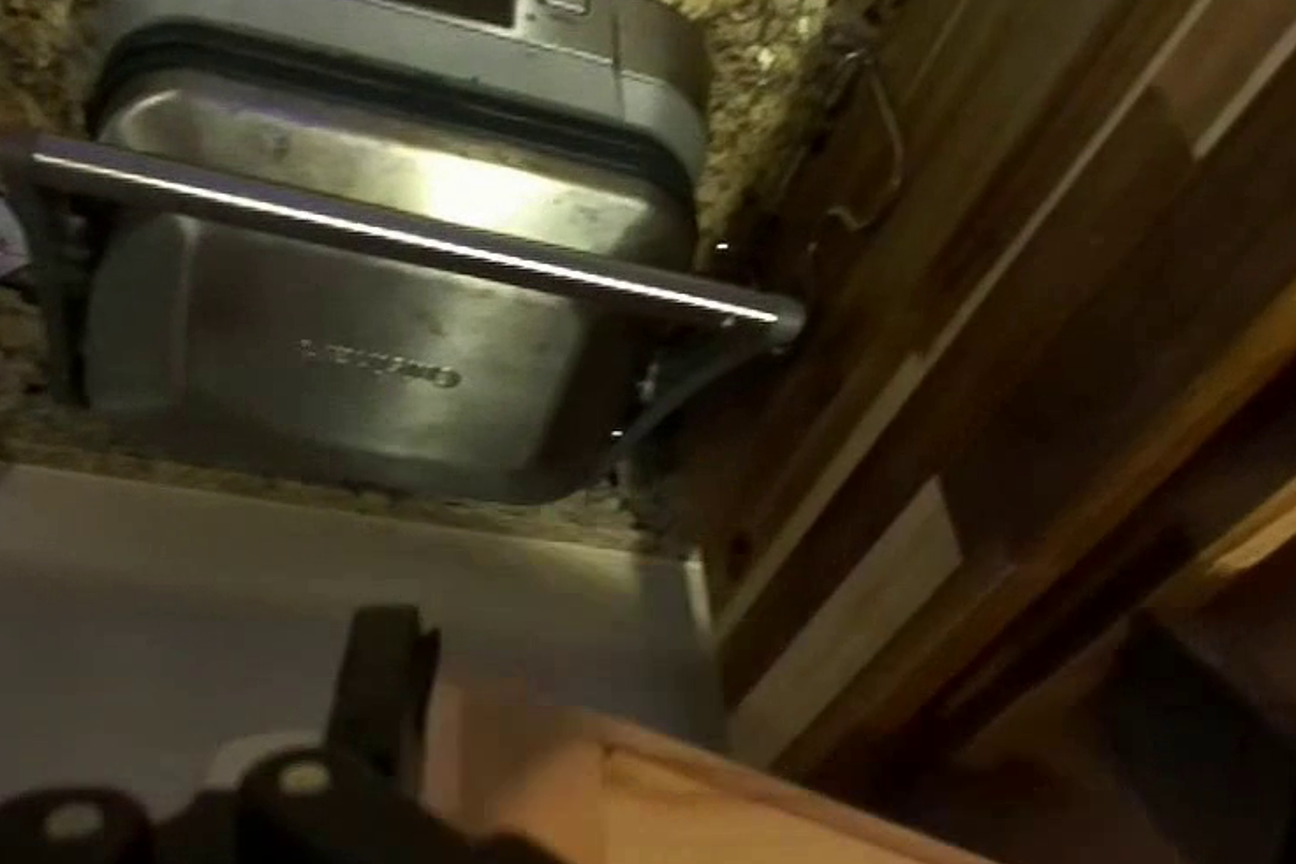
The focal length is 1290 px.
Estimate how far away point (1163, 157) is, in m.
0.43
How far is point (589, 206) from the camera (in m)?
0.58
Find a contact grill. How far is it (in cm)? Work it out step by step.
Position in the image: (386, 340)
Edge pixels: (6, 153), (697, 250)
Size in the image = √((697 − 6)² + (250 − 153)²) = 698 px
Real size ≈ 30.1 cm
Depth = focal length × real size / size in the image = 1290 × 30.1 / 698 = 55.6 cm
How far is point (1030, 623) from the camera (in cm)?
52.7
